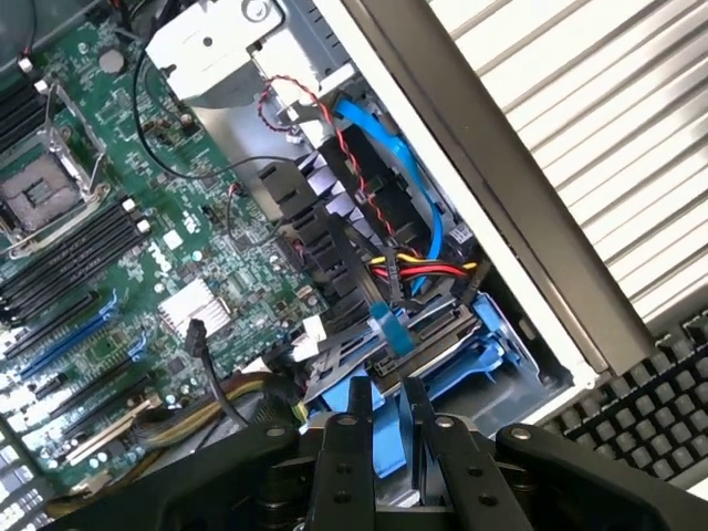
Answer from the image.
The point at (354, 170) is how far from the camera (inches)? Round it. 11
Relative to the camera, is the point at (358, 84) farther off than the point at (658, 191)? No.
How much distance separates the camera from the point at (627, 382) (inches)? Round it. 14
In this image, which is closer: the point at (240, 148) or the point at (562, 375)? point at (562, 375)
Give me the range from the camera to the point at (468, 146). (in inches) Round it. 8
I'd like to know the distance between the point at (627, 382) and the point at (240, 148). (in inches) Round it. 15
